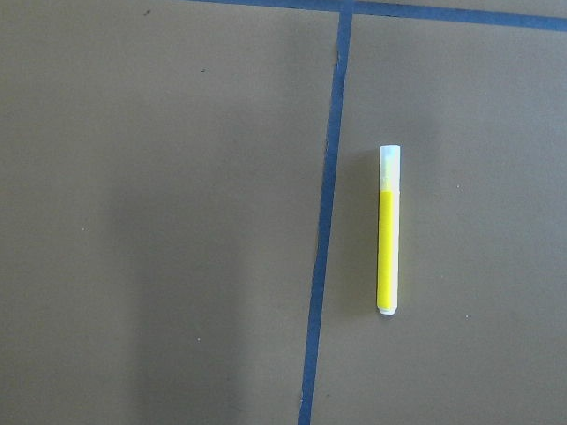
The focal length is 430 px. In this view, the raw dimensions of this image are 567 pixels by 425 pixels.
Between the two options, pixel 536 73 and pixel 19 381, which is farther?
pixel 19 381

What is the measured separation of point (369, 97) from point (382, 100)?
0.035 ft

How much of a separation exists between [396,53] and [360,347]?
0.238 meters

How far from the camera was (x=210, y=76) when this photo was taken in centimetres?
34.8

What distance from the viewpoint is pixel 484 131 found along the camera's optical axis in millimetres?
342

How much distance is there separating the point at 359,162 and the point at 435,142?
0.203 feet

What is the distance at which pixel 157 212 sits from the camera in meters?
0.355

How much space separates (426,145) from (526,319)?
0.530 feet

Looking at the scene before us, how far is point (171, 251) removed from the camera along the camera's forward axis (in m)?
0.356

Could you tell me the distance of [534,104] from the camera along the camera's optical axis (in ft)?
1.114

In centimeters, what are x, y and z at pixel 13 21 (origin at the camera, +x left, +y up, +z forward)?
(22.1, 15.7, 35.2)

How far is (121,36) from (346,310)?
0.945 feet

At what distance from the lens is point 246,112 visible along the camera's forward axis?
1.144 ft

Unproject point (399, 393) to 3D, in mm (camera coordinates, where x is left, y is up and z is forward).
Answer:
(-95, -148, 355)

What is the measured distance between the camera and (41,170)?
1.172 feet

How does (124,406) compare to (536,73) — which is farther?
(124,406)

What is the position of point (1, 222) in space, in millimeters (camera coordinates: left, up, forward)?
(235, -8, 361)

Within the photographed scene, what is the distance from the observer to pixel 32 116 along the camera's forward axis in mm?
355

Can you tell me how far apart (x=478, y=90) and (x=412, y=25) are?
73 millimetres

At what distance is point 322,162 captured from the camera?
1.142ft
